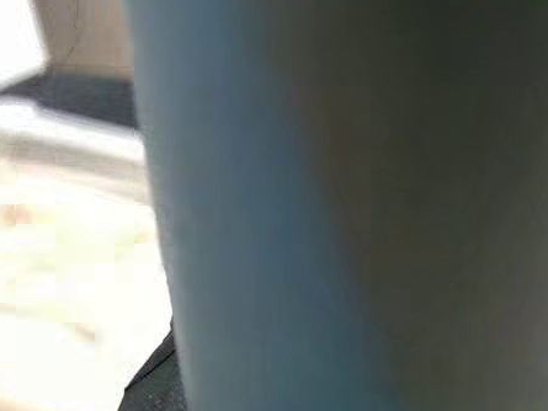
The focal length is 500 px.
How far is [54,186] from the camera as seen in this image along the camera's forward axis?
0.47 meters

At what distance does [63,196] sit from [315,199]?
1.522 feet

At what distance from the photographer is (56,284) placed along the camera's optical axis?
366 mm

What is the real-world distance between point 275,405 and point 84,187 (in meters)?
0.45

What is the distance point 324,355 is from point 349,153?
2.1 centimetres

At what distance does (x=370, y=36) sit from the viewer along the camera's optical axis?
38 mm

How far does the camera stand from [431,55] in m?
0.04

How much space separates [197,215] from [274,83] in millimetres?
17

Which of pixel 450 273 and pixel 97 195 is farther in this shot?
pixel 97 195

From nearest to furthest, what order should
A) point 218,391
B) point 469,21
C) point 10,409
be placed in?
point 469,21 < point 218,391 < point 10,409

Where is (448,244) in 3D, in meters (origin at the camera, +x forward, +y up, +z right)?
(0.043, -0.003, 0.016)

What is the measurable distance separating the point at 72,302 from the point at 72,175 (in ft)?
0.54

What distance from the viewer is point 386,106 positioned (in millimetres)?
40

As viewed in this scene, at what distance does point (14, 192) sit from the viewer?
1.557 ft

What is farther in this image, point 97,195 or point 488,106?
point 97,195

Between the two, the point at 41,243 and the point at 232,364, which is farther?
the point at 41,243

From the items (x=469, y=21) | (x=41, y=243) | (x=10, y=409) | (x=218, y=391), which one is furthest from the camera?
(x=41, y=243)

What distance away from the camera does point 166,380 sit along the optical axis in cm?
7.3

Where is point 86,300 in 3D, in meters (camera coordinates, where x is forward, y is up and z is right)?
(0.355, -0.067, -0.132)

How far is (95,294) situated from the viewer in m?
0.36

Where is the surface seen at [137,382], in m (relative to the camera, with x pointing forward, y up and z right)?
(0.075, -0.027, -0.021)

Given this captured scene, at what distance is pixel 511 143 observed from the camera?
40mm

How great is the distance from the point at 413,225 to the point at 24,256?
410mm
